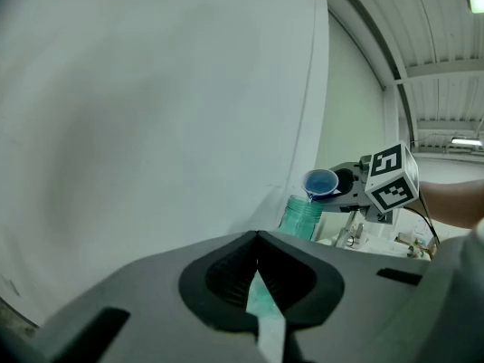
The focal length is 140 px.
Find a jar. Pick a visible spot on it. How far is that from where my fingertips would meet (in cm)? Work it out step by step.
Where the fingertips would meet: at (264, 226), depth ~ 11.0 cm
Jar: at (302, 216), depth ~ 20.6 cm
Ahead = object depth - fingertip depth = 20.6 - 11.0 = 9.6 cm
Right of the fingertips ~ 6.8 cm
Down from the fingertips ~ 3.2 cm
Total distance = sqrt(ahead**2 + right**2 + down**2) = sqrt(9.6**2 + 6.8**2 + 3.2**2) = 12.2 cm
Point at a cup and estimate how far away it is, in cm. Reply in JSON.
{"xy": [321, 182], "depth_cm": 27.6}
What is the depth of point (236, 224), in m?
0.290
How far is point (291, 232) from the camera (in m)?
0.211
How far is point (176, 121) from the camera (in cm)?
21.9
